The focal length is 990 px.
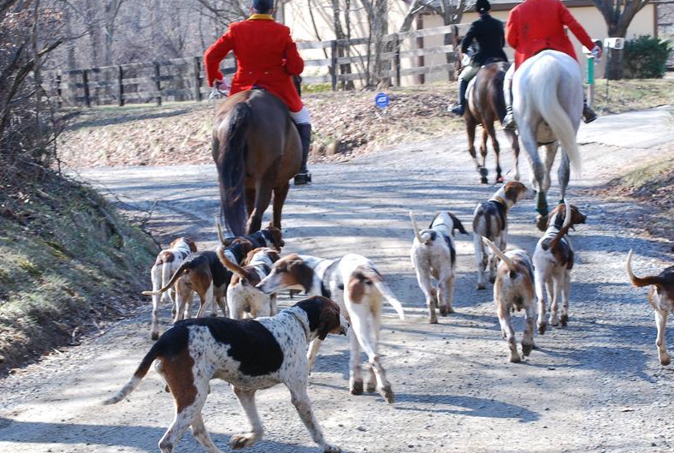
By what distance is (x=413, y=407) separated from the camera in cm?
673

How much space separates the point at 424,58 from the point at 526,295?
97.4 feet

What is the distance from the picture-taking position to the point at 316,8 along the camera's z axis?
37417 mm

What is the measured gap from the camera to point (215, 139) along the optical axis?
993 centimetres

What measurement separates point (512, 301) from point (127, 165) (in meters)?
20.3

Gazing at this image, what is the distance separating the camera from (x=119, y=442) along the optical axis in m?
6.33

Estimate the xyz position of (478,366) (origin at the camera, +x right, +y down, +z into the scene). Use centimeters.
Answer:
(108, 107, 752)

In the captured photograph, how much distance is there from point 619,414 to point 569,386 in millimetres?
635

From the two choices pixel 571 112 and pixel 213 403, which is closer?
pixel 213 403

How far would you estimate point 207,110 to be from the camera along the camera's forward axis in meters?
29.1

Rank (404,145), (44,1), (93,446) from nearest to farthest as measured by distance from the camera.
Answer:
(93,446) → (44,1) → (404,145)

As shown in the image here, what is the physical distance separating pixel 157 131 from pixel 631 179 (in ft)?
53.7

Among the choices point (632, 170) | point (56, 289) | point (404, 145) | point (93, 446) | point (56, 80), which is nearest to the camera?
point (93, 446)

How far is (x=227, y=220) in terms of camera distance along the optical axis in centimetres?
991

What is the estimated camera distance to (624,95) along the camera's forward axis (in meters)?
25.1

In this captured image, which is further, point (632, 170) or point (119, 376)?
point (632, 170)

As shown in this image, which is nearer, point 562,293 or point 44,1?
point 562,293

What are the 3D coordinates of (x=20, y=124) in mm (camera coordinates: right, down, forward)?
(-3748, -1206, 11832)

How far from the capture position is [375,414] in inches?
262

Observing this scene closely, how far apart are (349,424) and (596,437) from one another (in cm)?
158

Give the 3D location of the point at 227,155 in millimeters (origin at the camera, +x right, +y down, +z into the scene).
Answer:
(-1078, -697, 9734)

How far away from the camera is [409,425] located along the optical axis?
640 cm

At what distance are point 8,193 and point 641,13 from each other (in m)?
35.1
